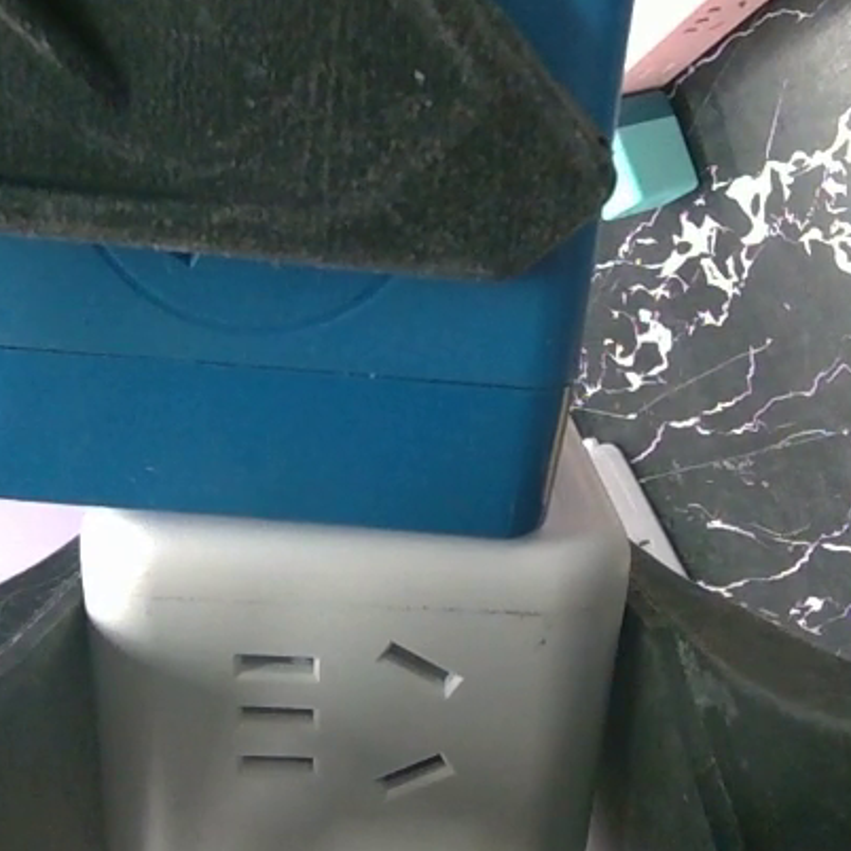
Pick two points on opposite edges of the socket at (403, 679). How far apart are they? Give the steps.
Actual span ≈ 5.5 cm
Edges: (97, 708), (609, 661)
Span in the image = √((609 − 97)² + (708 − 661)²) = 514 px
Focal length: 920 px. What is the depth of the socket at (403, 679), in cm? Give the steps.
Distance from the camera = focal length × actual span / span in the image = 920 × 5.5 / 514 = 9.8 cm
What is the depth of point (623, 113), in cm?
38.1
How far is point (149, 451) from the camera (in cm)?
8.4
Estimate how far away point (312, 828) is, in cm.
10.1
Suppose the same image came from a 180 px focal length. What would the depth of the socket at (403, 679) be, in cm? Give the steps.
Distance from the camera = focal length × actual span / span in the image = 180 × 5.5 / 514 = 1.9 cm
